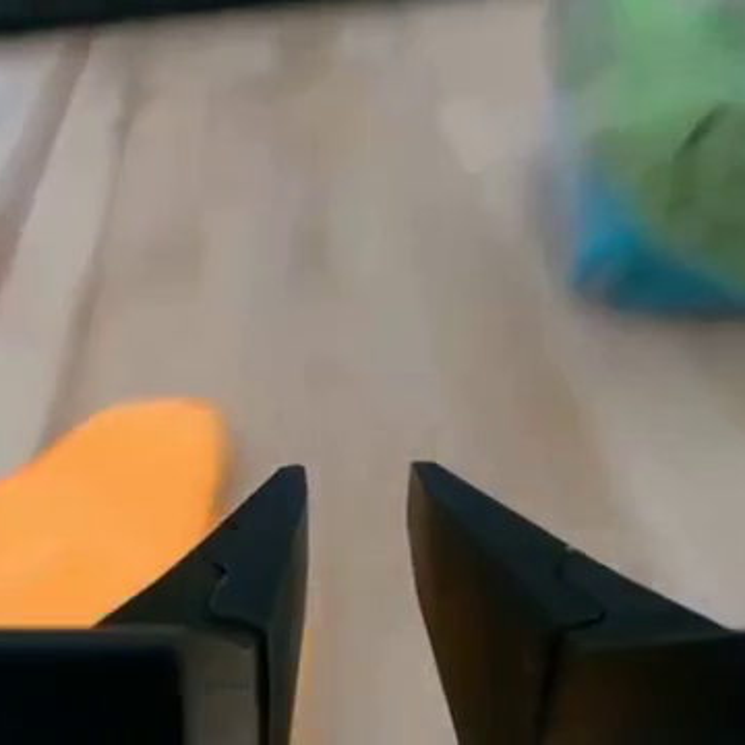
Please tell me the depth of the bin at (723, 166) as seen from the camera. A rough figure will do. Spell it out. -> Twenty-two centimetres.
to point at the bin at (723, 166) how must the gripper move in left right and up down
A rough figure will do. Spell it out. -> Right by thirteen centimetres, up by four centimetres.
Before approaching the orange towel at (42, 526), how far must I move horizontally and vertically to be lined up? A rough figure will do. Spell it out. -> Left by nine centimetres, down by six centimetres.
